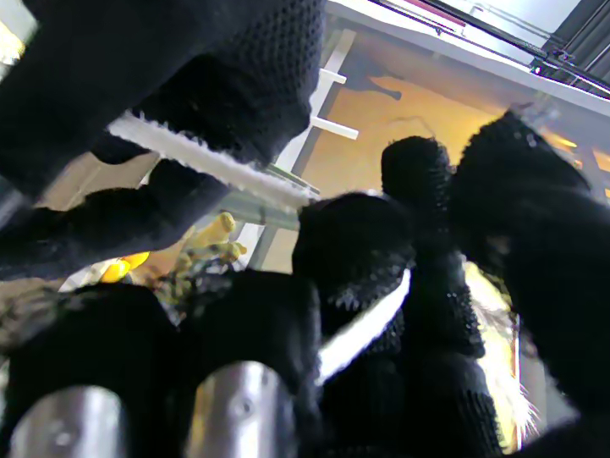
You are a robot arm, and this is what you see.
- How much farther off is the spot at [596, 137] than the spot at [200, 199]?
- 721 millimetres
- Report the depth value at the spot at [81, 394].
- 61 millimetres
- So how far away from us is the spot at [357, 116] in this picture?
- 767 millimetres
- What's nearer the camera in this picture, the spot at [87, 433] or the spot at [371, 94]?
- the spot at [87, 433]
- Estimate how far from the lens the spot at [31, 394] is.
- 61 millimetres
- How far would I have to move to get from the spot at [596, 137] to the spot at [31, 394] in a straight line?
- 1001 millimetres
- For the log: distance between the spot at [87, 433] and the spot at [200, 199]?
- 90 millimetres
